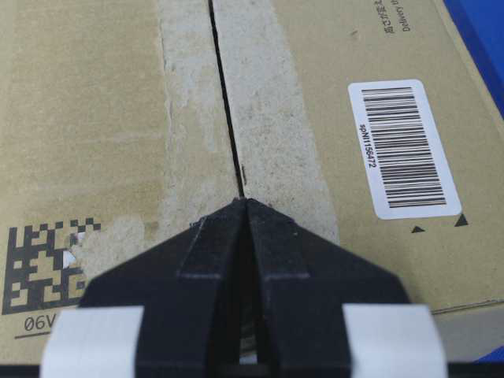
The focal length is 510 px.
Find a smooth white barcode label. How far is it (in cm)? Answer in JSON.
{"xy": [404, 146], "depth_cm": 18.1}
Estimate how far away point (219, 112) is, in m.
0.20
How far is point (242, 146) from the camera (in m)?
0.19
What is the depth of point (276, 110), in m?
0.19
